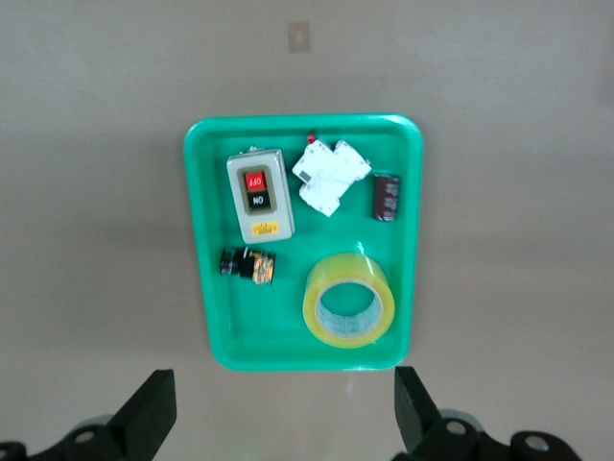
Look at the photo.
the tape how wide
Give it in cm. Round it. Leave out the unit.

11

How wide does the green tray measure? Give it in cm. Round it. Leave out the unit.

26

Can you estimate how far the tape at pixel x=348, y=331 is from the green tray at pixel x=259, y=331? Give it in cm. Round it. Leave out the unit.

13

